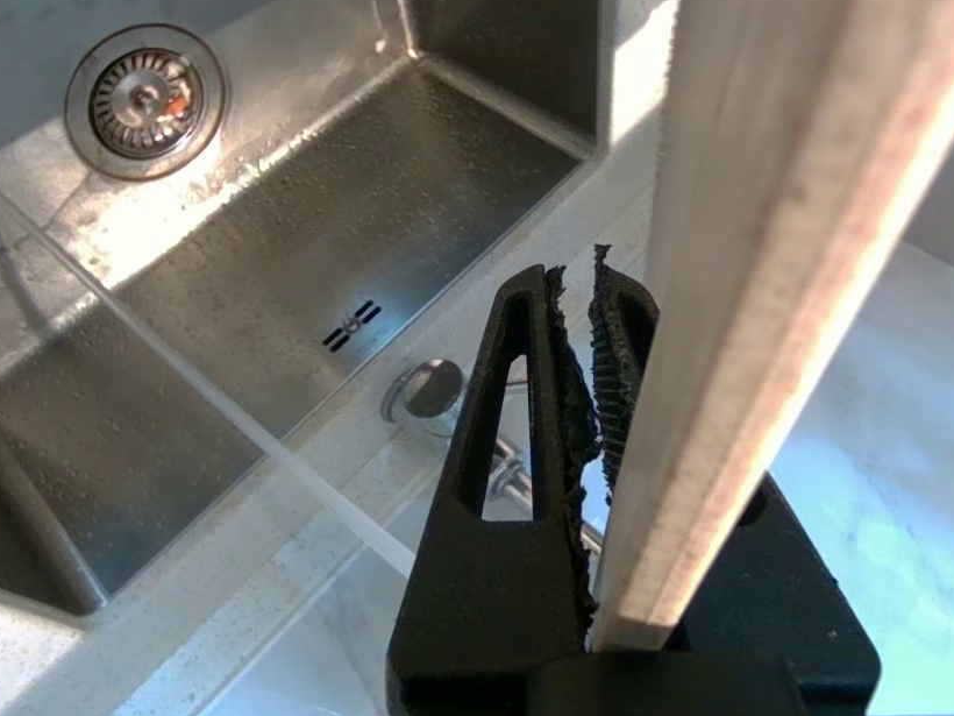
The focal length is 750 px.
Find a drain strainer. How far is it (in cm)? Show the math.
Position in the image: (144, 104)
Edges: (66, 101), (222, 101)
Apparent size = 222 − 66 = 156 px
Real size ≈ 11.1 cm
Depth = focal length × real size ÷ apparent size = 750 × 11.1 ÷ 156 = 53.4 cm
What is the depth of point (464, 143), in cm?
64.9
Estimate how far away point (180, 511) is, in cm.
49.9
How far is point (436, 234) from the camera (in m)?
0.604
